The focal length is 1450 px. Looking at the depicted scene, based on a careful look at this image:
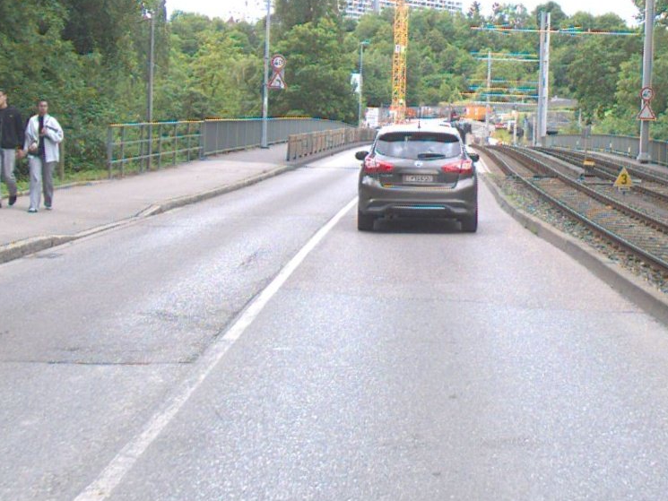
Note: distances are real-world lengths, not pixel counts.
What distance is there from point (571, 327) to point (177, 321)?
312cm

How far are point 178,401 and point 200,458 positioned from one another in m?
1.39

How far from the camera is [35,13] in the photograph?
121 ft

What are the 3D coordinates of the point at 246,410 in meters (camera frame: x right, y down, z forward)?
(-0.48, 0.84, 8.15)

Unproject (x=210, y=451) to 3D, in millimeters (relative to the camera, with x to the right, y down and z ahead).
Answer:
(-592, 920, 7166)

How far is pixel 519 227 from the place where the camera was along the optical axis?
2208 centimetres

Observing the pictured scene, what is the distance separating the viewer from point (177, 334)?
436 inches

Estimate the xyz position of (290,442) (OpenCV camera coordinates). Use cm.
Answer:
(-21, 90, 732)

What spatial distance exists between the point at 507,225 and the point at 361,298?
31.1ft

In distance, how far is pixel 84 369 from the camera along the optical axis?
952 centimetres

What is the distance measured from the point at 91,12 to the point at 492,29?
2230cm

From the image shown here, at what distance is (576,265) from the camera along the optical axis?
15.8 m

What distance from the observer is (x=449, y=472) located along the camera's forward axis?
21.8 ft

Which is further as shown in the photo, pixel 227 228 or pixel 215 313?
pixel 227 228

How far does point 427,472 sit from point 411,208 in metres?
13.4

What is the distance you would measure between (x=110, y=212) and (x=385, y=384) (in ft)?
49.5

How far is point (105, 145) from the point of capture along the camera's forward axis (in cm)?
3912

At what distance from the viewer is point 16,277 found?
48.8 ft

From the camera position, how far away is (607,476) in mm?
6553
